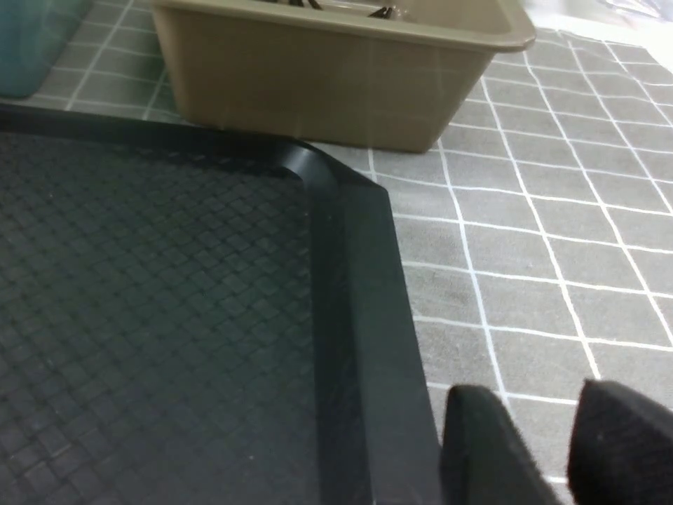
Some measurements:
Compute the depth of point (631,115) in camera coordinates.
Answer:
It's 50.1 cm away.
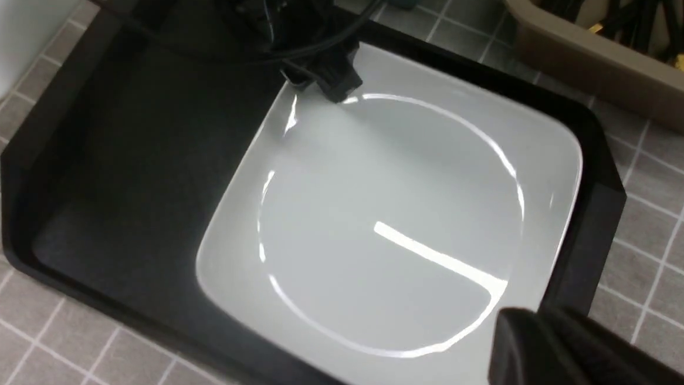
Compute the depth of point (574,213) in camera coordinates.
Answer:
It's 40.1 cm away.
